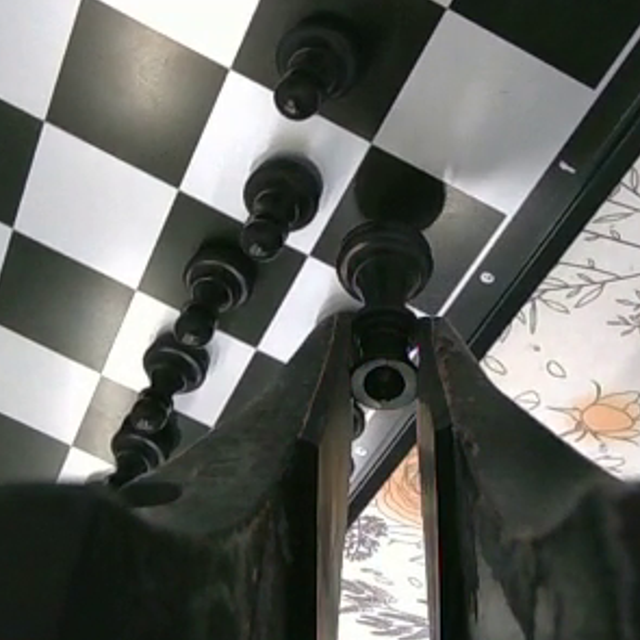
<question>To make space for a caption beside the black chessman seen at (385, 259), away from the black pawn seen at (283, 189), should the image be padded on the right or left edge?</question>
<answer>right</answer>
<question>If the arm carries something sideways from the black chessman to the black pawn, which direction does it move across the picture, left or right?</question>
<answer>left</answer>
